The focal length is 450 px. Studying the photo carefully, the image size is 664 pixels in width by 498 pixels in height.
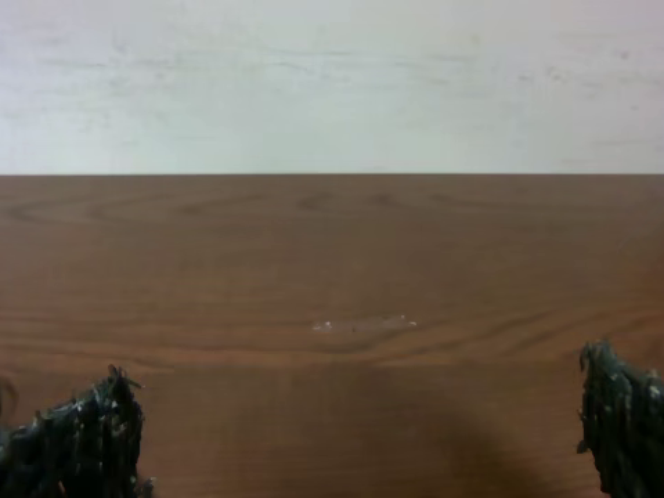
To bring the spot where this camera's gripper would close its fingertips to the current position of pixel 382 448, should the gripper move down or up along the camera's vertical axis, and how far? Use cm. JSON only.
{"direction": "down", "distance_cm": 8.6}

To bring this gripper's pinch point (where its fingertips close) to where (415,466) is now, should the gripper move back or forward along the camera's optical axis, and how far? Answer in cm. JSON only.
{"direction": "forward", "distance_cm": 16.4}

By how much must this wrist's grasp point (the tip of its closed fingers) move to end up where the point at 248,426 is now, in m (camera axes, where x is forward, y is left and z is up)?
(0.187, 0.055, -0.076)

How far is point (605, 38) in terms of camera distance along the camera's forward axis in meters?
0.533

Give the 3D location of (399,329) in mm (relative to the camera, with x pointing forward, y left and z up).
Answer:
(357, -54, -64)

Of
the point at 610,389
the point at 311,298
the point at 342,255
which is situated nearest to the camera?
the point at 610,389

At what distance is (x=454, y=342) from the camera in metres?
0.345

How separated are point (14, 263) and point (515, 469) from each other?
0.456 m

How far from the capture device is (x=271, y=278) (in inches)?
16.30

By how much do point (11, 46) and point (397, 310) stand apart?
1.739 ft

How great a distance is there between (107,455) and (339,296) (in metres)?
0.308

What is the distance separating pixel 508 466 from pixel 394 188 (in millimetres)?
381

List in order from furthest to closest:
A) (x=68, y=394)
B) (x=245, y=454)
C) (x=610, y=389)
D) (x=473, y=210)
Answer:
1. (x=473, y=210)
2. (x=68, y=394)
3. (x=245, y=454)
4. (x=610, y=389)

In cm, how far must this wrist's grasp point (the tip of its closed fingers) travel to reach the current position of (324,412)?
20.8

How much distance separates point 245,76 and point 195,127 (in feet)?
0.306

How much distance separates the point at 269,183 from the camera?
23.22 inches

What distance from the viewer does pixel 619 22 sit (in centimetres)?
52.5

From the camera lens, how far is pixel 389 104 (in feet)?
1.869

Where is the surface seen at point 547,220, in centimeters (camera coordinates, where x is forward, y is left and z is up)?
(51.2, -25.0, 3.3)

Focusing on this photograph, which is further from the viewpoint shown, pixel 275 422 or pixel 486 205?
pixel 486 205

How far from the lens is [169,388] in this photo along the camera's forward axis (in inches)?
12.08

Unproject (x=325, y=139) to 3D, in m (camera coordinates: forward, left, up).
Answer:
(0.591, 0.008, 0.145)

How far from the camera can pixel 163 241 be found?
0.466 metres

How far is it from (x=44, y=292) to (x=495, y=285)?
398 millimetres

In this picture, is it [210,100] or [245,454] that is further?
[210,100]

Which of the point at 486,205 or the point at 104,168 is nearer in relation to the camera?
the point at 486,205

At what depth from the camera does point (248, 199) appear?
550mm
